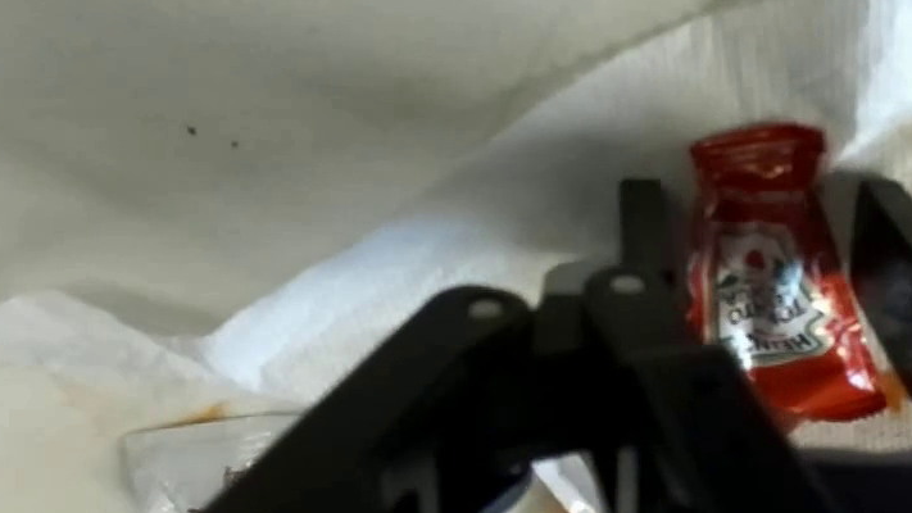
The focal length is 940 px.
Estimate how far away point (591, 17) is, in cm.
15.6
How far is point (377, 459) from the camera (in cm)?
9.2
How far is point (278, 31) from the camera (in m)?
0.161
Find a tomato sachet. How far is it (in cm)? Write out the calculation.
Pixel: (765, 293)
Opposite edges: (727, 131), (814, 419)
Apparent size = √((814 - 727)² + (419 - 131)²) = 301 px
Real size ≈ 5.6 cm
Distance = focal length × real size / apparent size = 940 × 5.6 / 301 = 17.5 cm
